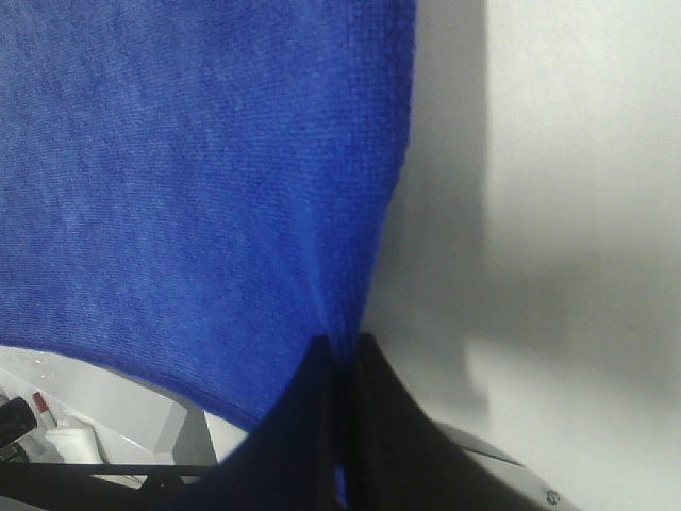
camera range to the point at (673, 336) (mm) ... 119
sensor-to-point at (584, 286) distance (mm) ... 125
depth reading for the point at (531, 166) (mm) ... 122
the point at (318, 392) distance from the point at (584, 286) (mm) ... 72
